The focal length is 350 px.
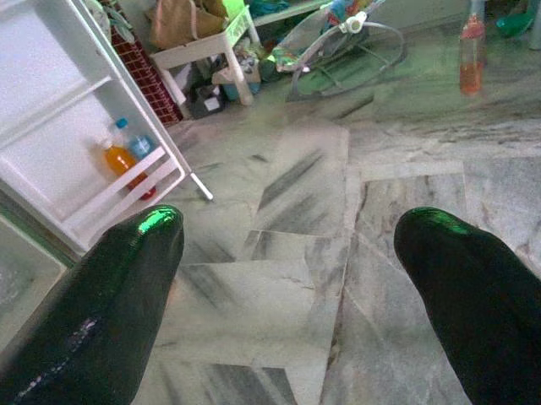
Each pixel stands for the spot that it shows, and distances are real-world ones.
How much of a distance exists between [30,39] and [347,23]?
1.207m

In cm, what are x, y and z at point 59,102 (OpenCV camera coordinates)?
(-53.2, -24.7, 83.9)

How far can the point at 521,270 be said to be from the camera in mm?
66

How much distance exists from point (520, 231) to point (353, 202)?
44.6cm

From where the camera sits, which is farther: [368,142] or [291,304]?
[368,142]

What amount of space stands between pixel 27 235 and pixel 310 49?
130.1 cm

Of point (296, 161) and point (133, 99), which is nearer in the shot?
point (133, 99)

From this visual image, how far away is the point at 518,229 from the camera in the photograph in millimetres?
873

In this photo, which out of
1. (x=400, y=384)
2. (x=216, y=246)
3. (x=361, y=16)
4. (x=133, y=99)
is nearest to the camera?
(x=400, y=384)

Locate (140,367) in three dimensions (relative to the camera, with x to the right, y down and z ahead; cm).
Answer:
(-2.9, 3.5, 7.4)

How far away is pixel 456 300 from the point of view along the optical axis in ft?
0.249

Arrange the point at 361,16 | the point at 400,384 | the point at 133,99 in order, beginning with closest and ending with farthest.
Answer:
1. the point at 400,384
2. the point at 133,99
3. the point at 361,16

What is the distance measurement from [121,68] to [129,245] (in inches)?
37.66

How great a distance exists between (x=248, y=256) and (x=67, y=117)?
63.3 cm

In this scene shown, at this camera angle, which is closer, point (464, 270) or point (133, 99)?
point (464, 270)

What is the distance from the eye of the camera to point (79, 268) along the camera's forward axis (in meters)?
0.067

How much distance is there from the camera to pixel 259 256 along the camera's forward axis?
42.36 inches

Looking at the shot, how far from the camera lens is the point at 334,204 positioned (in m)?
1.130

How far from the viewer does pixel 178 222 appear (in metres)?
0.097

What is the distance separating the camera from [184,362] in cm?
90.0

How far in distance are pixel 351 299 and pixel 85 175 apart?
79.0 cm

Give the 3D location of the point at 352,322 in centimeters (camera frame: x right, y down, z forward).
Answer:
(18.7, 29.3, 84.0)

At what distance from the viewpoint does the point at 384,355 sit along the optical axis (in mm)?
765
